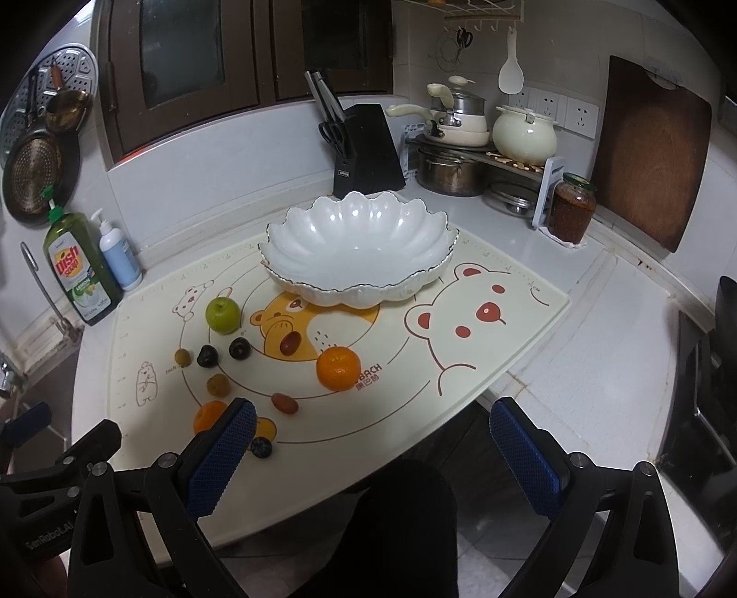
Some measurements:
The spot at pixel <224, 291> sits 412 mm from the camera.
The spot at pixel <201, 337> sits 343 mm from the camera.
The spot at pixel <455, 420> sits 300 mm from the camera.
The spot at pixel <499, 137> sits 510 mm from the camera.
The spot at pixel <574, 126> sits 438 mm from the camera.
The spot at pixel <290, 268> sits 412 mm from the camera.
